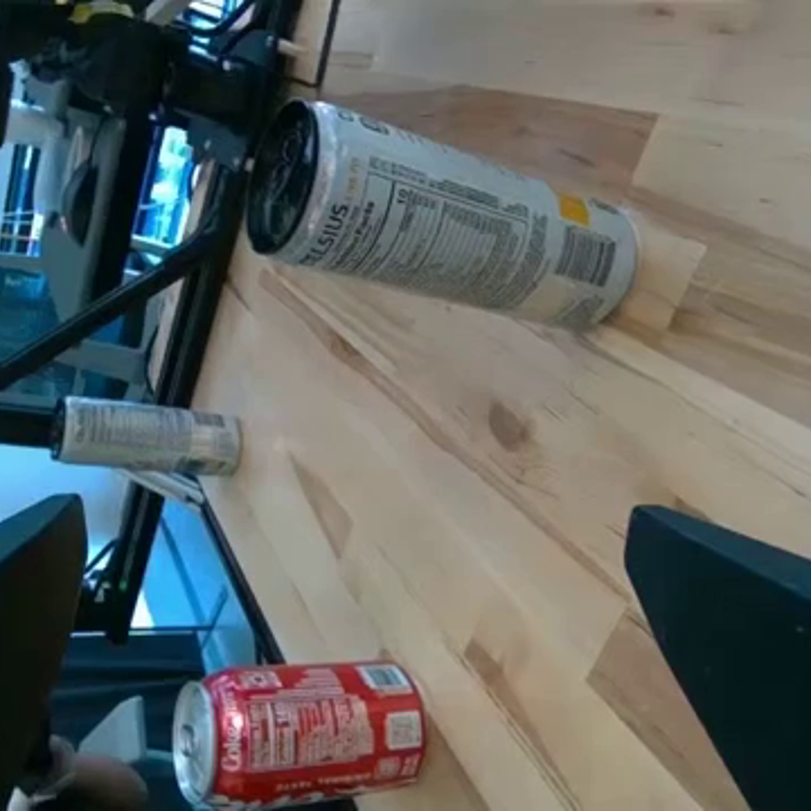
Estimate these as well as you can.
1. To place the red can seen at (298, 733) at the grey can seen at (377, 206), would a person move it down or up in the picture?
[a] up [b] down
a
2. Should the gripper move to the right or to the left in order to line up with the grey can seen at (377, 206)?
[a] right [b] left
a
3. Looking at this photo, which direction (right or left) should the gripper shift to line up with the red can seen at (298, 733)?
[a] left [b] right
a
